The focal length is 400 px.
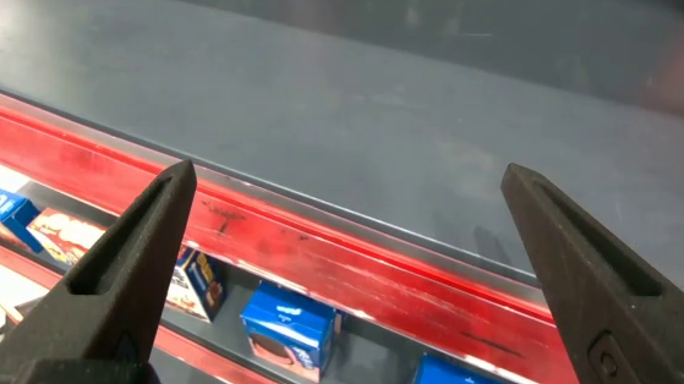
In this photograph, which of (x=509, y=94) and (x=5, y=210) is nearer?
(x=509, y=94)

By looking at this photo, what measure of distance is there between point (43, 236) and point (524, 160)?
630 millimetres

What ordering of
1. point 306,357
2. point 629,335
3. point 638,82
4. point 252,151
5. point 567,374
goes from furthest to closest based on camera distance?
point 306,357
point 638,82
point 252,151
point 567,374
point 629,335

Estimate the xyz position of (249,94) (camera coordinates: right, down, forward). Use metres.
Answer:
(-0.055, -0.058, 0.235)

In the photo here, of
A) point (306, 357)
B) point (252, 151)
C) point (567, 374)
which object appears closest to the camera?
point (567, 374)

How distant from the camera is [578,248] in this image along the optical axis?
9.0 cm

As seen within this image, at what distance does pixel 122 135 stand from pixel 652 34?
13.83 inches

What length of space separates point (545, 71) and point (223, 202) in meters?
0.212

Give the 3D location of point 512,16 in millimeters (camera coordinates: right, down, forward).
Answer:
(125, -130, 299)

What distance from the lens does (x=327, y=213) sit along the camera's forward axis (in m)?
0.184

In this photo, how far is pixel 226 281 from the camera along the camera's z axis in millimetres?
585

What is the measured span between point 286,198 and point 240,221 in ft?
0.090

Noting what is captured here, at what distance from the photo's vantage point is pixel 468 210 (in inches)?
7.38

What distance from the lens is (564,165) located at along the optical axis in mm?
207

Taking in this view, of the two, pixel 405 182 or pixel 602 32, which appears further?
pixel 602 32

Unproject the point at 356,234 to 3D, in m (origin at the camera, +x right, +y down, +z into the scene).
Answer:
(0.006, 0.019, 0.179)

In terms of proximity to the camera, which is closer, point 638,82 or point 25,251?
point 638,82

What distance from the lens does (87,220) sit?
0.605 m

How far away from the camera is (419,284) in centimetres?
17.4

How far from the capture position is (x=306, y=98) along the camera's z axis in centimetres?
23.5

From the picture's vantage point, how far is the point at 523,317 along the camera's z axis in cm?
16.4

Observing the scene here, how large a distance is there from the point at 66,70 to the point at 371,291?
23.2 centimetres

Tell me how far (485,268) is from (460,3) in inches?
8.96
